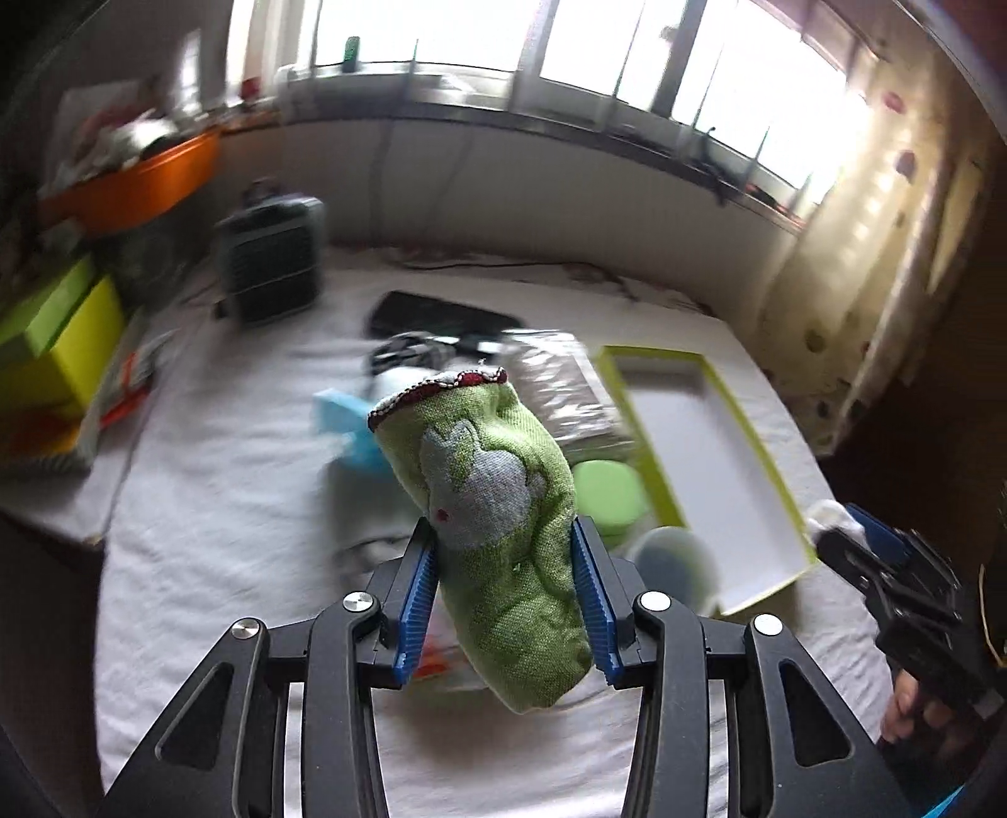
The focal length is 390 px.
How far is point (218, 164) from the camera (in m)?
0.350
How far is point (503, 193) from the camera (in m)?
0.485
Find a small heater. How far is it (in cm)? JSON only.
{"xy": [271, 263], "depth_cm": 30.4}
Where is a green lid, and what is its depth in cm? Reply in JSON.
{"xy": [608, 494], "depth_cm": 23.6}
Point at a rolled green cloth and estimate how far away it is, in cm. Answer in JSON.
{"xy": [498, 523], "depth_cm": 10.3}
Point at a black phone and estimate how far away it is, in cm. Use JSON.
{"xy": [435, 317], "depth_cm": 39.6}
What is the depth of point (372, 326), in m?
0.371
